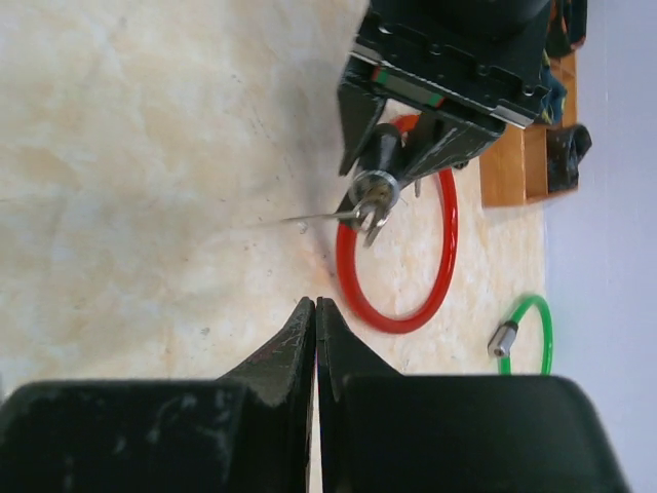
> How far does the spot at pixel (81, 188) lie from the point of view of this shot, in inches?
6.7
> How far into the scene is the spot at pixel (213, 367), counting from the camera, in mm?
217
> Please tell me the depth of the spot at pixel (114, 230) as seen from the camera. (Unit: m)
0.179
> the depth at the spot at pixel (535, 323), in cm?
63.5
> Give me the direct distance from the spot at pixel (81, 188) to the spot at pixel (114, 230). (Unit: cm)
2.2
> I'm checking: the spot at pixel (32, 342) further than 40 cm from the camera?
Nope
